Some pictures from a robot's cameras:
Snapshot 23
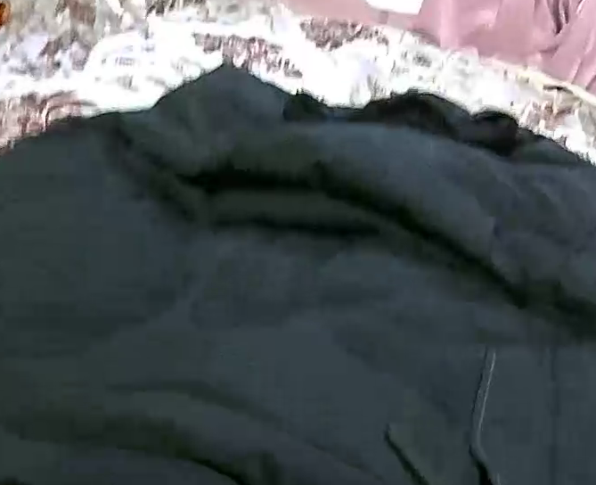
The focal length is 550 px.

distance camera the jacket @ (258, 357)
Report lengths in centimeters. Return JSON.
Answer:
{"answer_cm": 28.0}
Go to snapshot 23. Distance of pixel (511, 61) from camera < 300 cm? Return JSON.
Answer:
{"answer": true}
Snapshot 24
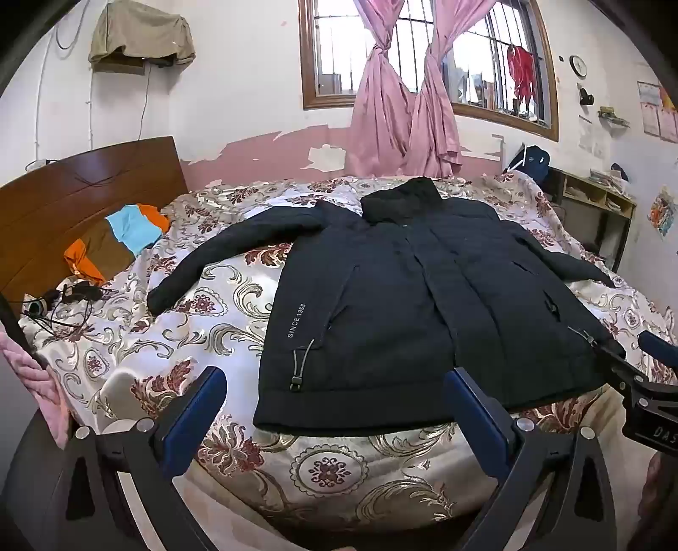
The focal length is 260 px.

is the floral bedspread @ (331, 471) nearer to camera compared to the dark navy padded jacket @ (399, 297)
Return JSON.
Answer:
{"answer": true}
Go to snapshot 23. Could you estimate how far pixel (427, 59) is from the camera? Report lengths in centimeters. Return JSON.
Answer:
{"answer_cm": 106.2}
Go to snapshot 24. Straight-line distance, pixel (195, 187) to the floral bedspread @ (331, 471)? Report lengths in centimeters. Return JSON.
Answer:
{"answer_cm": 181.7}
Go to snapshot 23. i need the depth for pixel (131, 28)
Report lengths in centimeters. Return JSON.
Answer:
{"answer_cm": 111.4}
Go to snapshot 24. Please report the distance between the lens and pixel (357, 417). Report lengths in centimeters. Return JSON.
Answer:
{"answer_cm": 24.7}
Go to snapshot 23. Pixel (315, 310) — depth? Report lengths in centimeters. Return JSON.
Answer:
{"answer_cm": 31.4}
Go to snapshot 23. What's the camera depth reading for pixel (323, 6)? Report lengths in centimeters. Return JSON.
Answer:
{"answer_cm": 143.1}
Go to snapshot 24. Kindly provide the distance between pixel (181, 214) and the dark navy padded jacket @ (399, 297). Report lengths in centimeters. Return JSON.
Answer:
{"answer_cm": 123.2}
